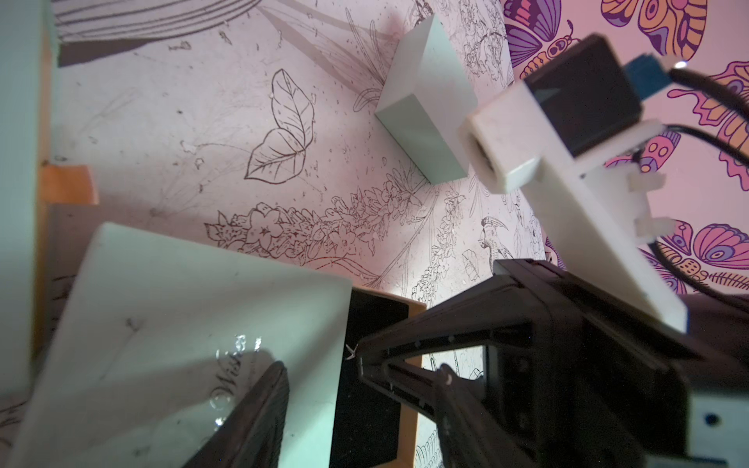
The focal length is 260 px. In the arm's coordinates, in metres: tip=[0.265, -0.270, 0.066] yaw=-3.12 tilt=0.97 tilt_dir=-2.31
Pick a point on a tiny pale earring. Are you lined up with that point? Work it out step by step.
Tiny pale earring: at (352, 352)
Spot straight below the gripper: (324, 364)
Gap right in the picture ≈ 0.028 m
Gap up in the picture ≈ -0.003 m
Picture right, in the arm's axes = (cos(yaw), sin(yaw)) = (cos(-3.12), sin(-3.12)) = (-1.000, -0.022)
Picture up, in the arm's axes = (-sin(yaw), cos(yaw)) = (0.022, -1.000)
Move = gap right × picture right + gap up × picture up = 0.028 × (-1.000, -0.022) + (-0.003) × (0.022, -1.000) = (-0.028, 0.002) m
Goal = tip + move = (0.265, -0.270) + (-0.028, 0.002) = (0.237, -0.268) m
Distance to move = √((-0.028)² + 0.002²) = 0.028 m
Lined up (within 0.02 m)? 0.028 ≥ 0.02, so no
